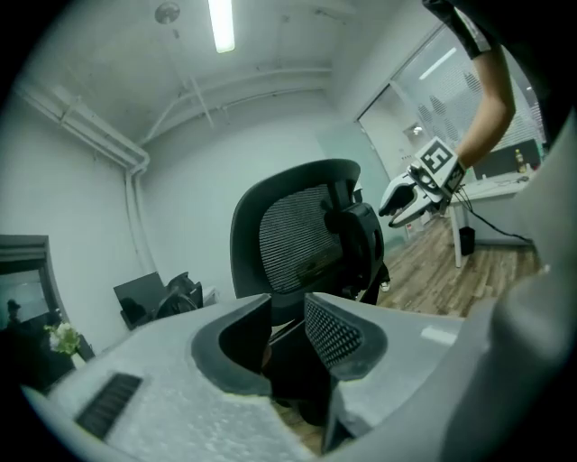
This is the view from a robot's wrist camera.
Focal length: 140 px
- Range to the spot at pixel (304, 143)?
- ~2.11 m
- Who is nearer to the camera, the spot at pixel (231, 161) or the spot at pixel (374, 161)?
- The spot at pixel (231, 161)
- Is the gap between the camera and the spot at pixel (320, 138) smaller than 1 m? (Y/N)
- N
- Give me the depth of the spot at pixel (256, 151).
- ~1.97 m
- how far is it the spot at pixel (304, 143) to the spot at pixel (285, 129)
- ~0.41 m
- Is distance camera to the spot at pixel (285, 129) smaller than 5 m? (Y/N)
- Y
